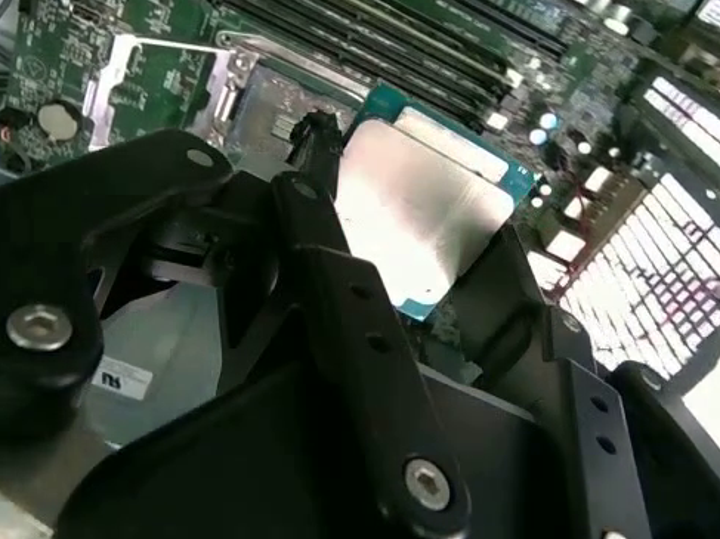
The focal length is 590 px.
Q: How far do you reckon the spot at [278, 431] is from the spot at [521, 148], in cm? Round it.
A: roughly 26 centimeters
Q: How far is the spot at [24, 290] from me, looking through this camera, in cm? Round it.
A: roughly 7 centimeters
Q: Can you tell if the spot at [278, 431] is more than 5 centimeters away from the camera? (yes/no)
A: yes
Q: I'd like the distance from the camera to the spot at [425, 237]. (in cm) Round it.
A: roughly 15 centimeters
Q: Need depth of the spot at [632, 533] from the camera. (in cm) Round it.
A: roughly 7 centimeters
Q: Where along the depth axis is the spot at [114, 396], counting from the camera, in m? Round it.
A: roughly 0.25 meters
